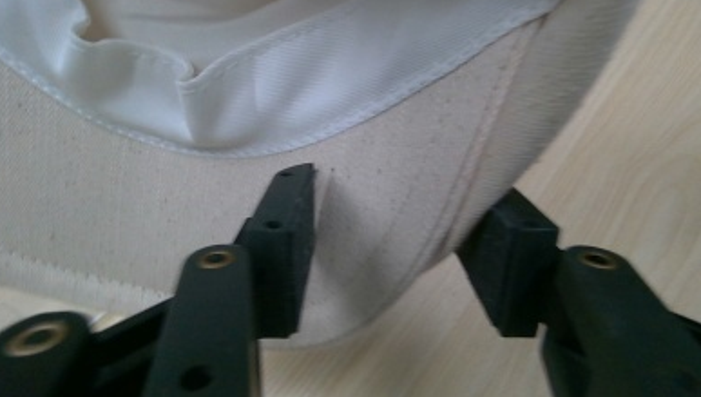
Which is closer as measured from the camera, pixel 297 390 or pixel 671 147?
pixel 297 390

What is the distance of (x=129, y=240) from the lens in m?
0.159

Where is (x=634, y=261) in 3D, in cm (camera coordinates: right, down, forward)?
(11.9, 2.7, 16.1)

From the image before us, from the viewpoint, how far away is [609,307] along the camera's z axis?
59 mm

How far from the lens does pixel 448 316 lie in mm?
165

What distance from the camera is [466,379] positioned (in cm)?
14.9

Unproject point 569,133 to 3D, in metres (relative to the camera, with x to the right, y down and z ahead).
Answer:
(0.121, -0.036, 0.213)

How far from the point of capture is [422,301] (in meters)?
0.172

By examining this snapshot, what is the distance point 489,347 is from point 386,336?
42 mm

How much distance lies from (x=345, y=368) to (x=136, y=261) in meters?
0.095

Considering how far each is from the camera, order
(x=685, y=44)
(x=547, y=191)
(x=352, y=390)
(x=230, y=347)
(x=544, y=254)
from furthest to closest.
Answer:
(x=685, y=44)
(x=547, y=191)
(x=352, y=390)
(x=544, y=254)
(x=230, y=347)

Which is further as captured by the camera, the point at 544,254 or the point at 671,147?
the point at 671,147

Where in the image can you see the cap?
[158, 198]

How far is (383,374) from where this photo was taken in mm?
157

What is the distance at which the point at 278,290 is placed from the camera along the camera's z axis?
79 millimetres

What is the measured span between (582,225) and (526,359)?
69 millimetres

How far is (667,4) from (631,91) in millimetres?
106

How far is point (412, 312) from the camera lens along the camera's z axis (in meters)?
0.170
